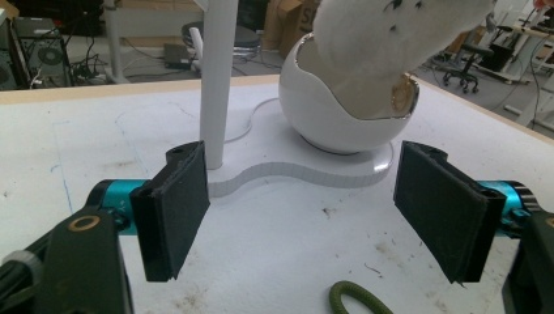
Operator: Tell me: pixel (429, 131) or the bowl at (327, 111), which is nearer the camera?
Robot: The bowl at (327, 111), I think.
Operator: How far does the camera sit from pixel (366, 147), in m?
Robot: Maybe 0.266 m.
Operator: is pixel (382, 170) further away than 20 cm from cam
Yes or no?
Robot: yes
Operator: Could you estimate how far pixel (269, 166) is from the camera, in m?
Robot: Around 0.263 m.
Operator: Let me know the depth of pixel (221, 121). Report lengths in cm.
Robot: That's 21.8 cm.
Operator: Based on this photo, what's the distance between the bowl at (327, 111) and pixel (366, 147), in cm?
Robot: Just about 5.5 cm.
